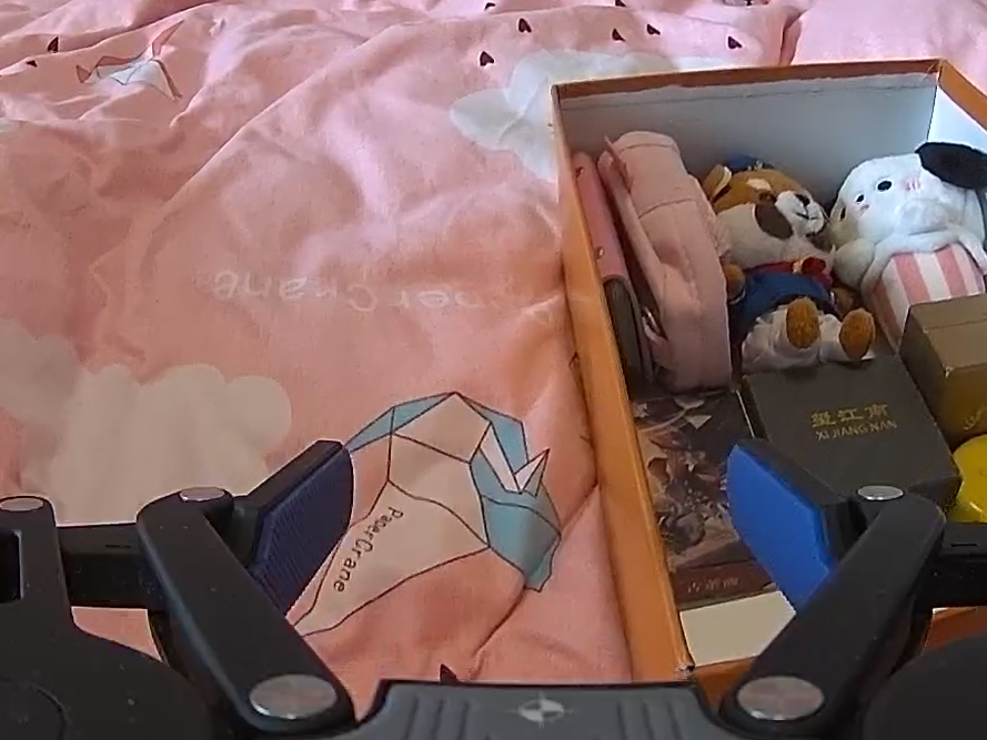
Does a leftward nudge carry the soft pink pouch toward the centre or away from the centre of the image?
[A] toward the centre
[B] away from the centre
Answer: A
For a narrow frame that holds only half the photo, left or right, which half should go in so the soft pink pouch is included?
[A] right
[B] left
Answer: A
